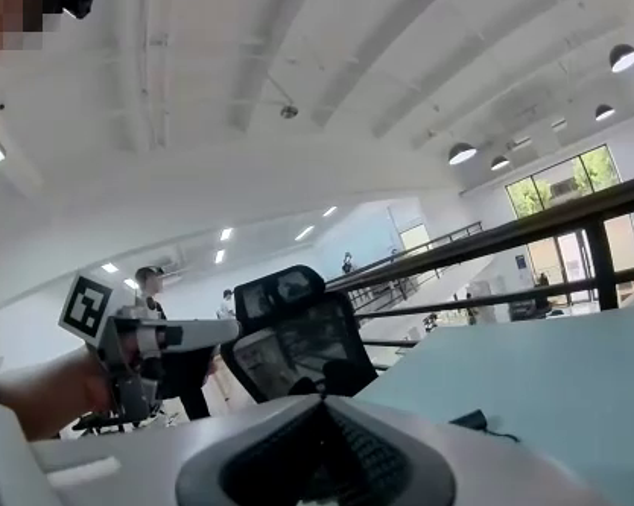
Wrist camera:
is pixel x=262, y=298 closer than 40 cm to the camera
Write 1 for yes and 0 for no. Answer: 0
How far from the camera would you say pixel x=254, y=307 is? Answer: 78 cm
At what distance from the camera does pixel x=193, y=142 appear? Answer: 292 cm
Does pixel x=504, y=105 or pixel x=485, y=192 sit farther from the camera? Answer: pixel x=485, y=192
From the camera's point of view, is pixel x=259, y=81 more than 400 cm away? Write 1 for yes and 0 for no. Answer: 0
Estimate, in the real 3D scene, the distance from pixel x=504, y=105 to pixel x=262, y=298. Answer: 658 cm
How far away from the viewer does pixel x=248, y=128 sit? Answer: 319 cm
